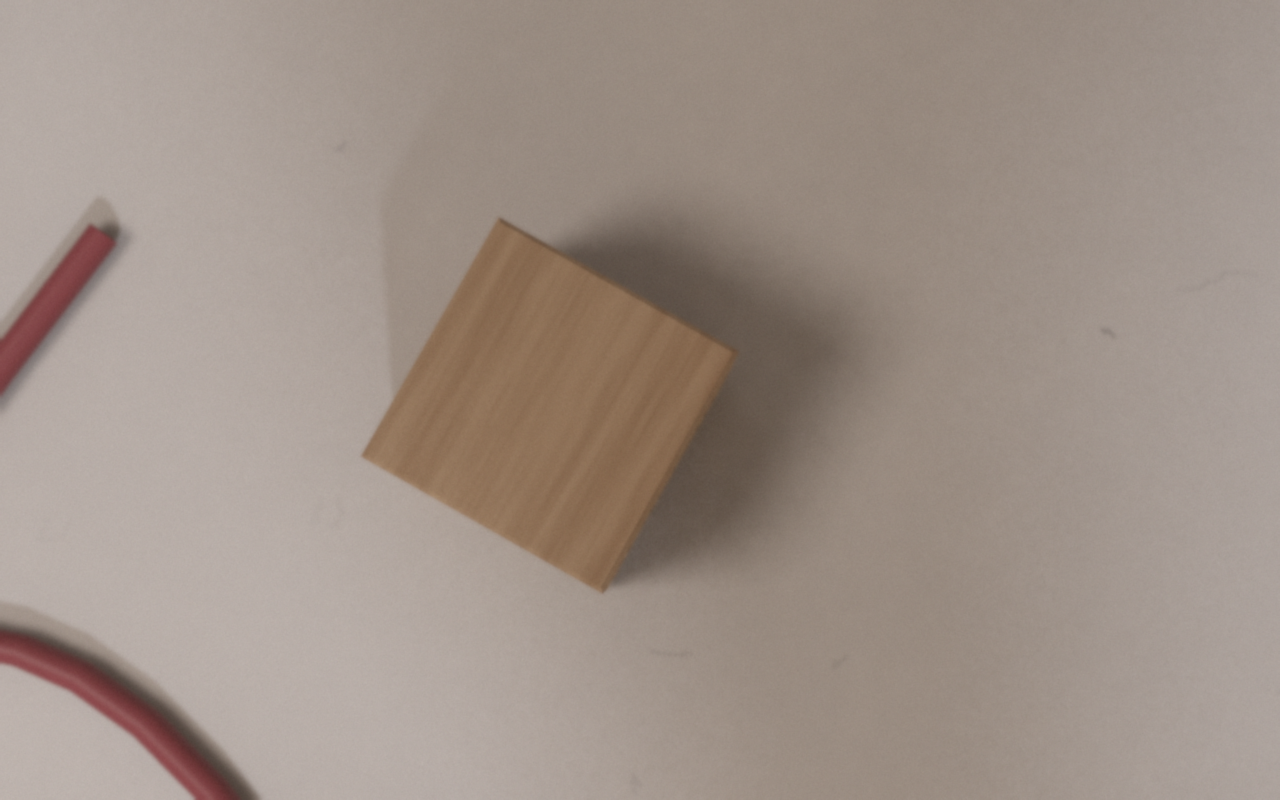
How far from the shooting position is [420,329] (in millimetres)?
283

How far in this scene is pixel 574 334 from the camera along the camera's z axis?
24.5cm

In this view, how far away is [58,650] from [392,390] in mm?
64

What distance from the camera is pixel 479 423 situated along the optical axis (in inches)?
9.60

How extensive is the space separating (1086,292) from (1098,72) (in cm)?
3.5

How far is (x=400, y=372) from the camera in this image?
282mm

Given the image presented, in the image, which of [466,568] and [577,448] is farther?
[466,568]

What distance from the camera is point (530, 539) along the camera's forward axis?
0.796ft

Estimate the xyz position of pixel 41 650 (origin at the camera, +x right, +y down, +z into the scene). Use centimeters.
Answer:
(-9.0, 3.8, 27.4)

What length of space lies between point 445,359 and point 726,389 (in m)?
0.054

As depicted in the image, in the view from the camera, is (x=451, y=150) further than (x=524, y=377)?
Yes

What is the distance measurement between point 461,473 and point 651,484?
25 mm

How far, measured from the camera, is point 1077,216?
0.284 meters

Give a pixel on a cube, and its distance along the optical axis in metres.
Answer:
(551, 405), 0.244 metres

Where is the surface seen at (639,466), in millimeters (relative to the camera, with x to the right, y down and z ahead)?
(0, 9, 243)

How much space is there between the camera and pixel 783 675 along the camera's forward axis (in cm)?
27.8

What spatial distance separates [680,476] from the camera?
28.1 cm
